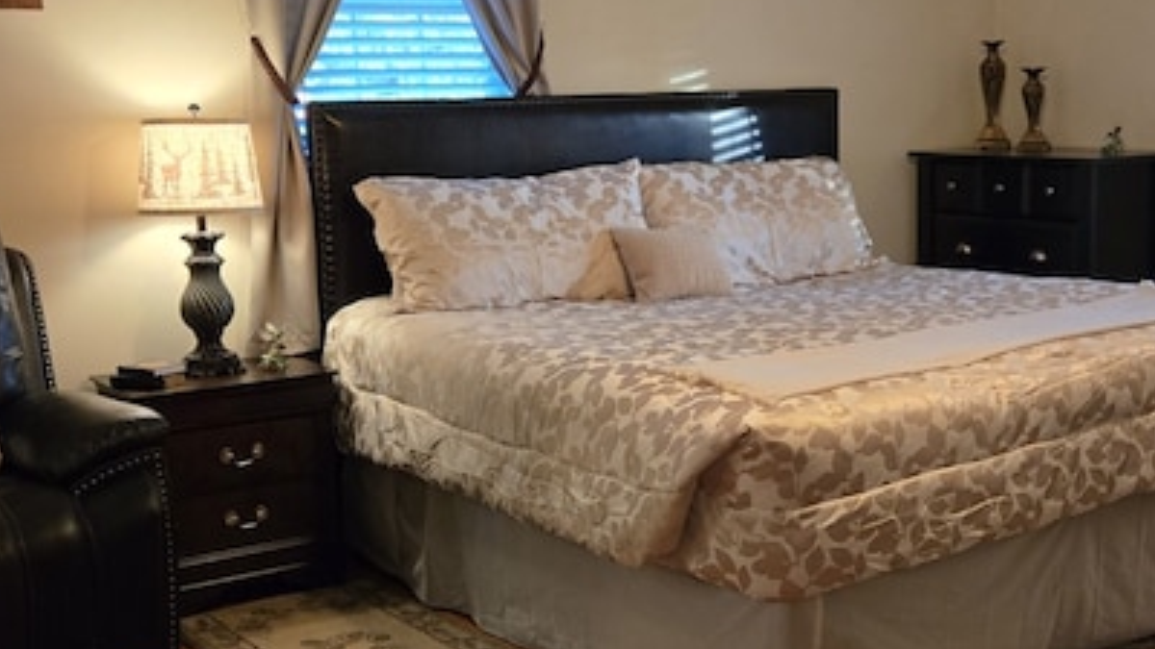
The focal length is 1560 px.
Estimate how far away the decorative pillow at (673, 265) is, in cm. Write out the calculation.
Endpoints: (621, 266), (733, 262)
True span ~ 32.7 cm
Apparent span = sqrt((733 - 621)**2 + (266 - 262)**2) = 112 px
Distance from the camera = focal length * true span / apparent span = 1560 * 32.7 / 112 = 455.5 cm
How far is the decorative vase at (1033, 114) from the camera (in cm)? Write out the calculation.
Endpoints: (1035, 66), (1034, 152)
True span ~ 33.5 cm
Apparent span = sqrt((1035 - 1034)**2 + (152 - 66)**2) = 86 px
Distance from the camera = focal length * true span / apparent span = 1560 * 33.5 / 86 = 607.7 cm
